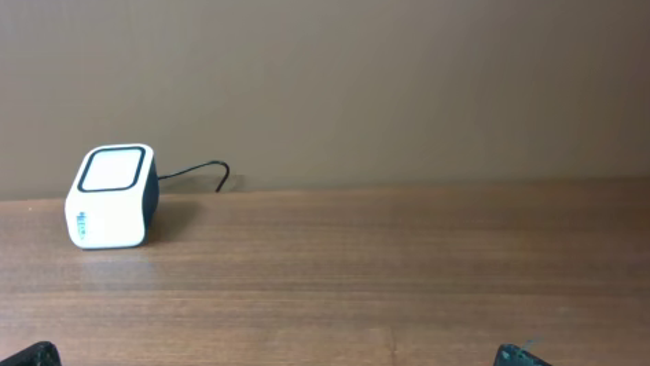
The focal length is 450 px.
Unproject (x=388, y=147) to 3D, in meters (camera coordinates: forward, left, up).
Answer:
(0.626, -0.084, 0.047)

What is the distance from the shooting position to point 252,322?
37.8 cm

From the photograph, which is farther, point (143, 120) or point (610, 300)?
point (143, 120)

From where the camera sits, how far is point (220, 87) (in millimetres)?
586

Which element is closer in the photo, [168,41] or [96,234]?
[96,234]

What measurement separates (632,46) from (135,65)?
62.0 centimetres

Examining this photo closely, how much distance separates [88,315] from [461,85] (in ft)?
1.66

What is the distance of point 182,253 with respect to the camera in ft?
1.58

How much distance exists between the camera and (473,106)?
0.61 meters

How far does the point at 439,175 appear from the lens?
0.65 m

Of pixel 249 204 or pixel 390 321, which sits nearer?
pixel 390 321

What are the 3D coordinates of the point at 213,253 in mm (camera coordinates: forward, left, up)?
(480, 123, -78)

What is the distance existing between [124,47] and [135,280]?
31.0cm

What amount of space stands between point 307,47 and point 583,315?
0.41 meters

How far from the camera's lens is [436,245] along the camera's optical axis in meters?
0.49

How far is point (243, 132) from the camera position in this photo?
2.006 ft

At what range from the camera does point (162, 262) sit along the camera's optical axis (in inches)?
18.33
